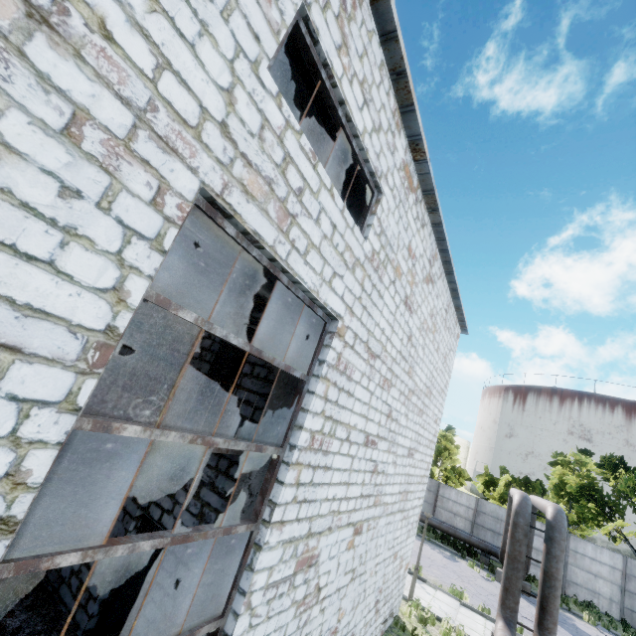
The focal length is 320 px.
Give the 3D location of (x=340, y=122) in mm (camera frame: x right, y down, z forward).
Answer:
(322, -2809, 4574)

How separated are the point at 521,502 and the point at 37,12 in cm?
1574

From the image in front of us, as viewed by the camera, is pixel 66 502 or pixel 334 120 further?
pixel 66 502

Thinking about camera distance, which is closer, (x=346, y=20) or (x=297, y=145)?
(x=297, y=145)

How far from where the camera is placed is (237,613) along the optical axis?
3939 millimetres

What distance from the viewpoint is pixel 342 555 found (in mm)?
6367

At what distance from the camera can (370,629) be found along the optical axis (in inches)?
341

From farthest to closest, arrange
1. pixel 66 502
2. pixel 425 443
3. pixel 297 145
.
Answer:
pixel 425 443, pixel 66 502, pixel 297 145

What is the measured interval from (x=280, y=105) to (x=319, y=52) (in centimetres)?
118

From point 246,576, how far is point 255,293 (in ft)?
12.6

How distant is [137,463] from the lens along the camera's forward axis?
6.91 meters

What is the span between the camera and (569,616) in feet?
57.5

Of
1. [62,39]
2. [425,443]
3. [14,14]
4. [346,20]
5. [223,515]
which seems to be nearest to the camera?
[14,14]

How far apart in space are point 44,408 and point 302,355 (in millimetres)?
3845

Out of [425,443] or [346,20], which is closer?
[346,20]

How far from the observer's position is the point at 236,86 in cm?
289

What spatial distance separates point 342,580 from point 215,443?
5358mm

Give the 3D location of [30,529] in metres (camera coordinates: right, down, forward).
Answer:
(-6.93, 5.09, 7.66)

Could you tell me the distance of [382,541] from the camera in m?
8.49

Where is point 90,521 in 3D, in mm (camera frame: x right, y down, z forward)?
(-4887, 4374, 6844)

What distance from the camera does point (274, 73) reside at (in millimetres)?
5691

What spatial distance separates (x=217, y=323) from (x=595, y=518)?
31685 mm

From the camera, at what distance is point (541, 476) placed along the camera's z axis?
72.6 meters
